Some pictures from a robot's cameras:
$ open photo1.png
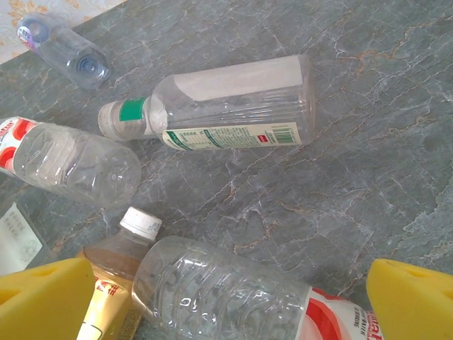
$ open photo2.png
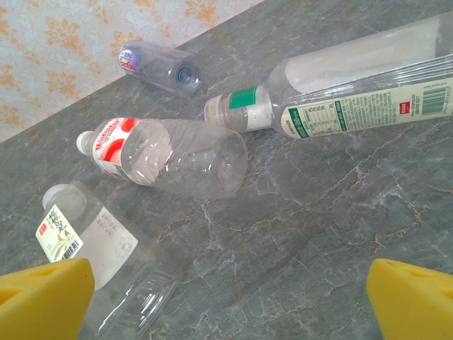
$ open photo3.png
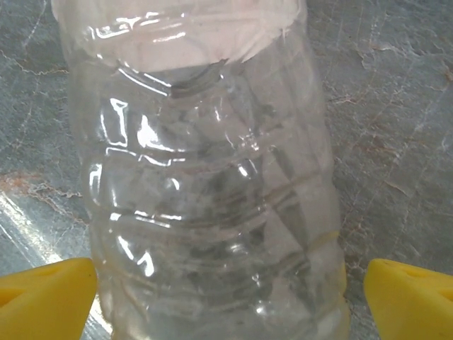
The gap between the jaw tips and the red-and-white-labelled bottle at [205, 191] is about 0.03 m.
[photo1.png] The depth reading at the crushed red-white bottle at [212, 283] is 0.17 m.
